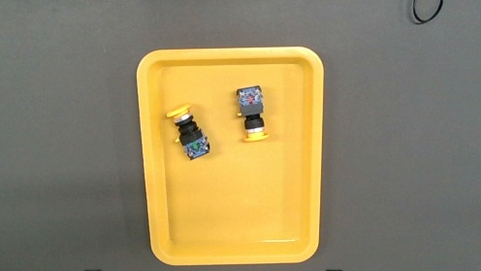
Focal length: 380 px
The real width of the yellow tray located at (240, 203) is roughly two hundred sixty-four millimetres.
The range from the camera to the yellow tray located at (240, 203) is six hundred five millimetres.
